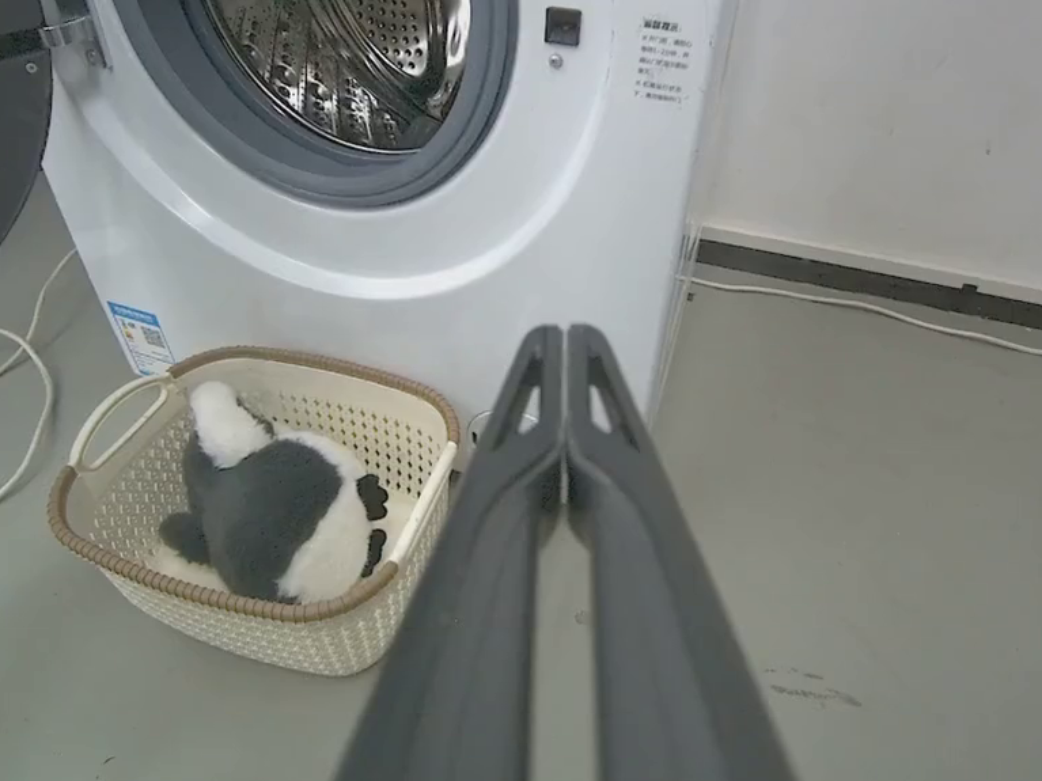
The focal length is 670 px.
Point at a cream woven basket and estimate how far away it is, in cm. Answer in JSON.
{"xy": [379, 412], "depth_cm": 63.6}
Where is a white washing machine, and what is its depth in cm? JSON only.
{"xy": [385, 171], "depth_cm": 52.4}
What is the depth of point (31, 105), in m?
0.516
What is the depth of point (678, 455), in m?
0.759
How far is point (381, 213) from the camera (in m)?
0.546
